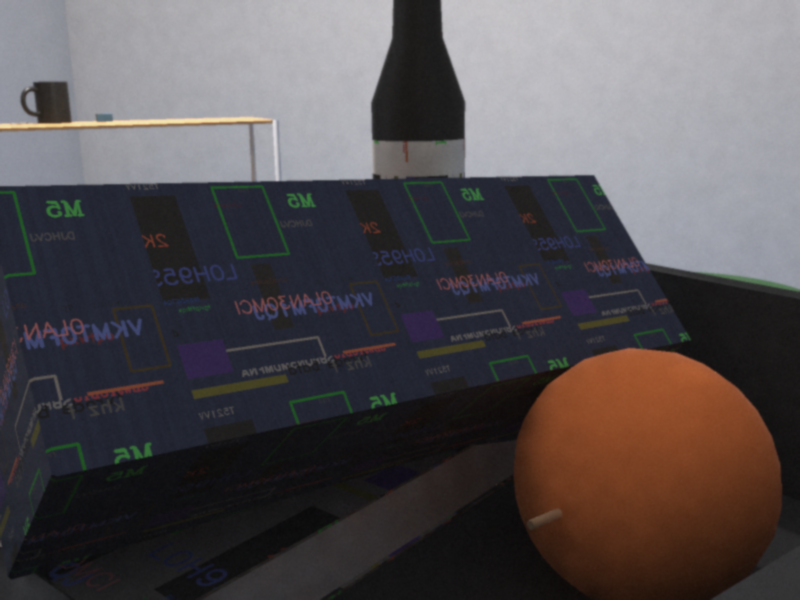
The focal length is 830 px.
**Question:** Please estimate how far the box seen at (284, 339) lies from the spot at pixel (337, 33). Answer in m.
**Answer:** Close to 3.630 meters.

**Question:** Please estimate how far the spot at pixel (84, 171) lies from the spot at pixel (711, 242). Answer in m.
**Answer:** Close to 3.095 meters.

**Question:** Please estimate how far the spot at pixel (486, 369) lies from the spot at pixel (601, 558). Answer in m.
**Answer:** Close to 0.056 meters.

**Question:** Please estimate how far the spot at pixel (254, 530) lies from the spot at pixel (672, 282). Answer in m.
**Answer:** Close to 0.185 meters.

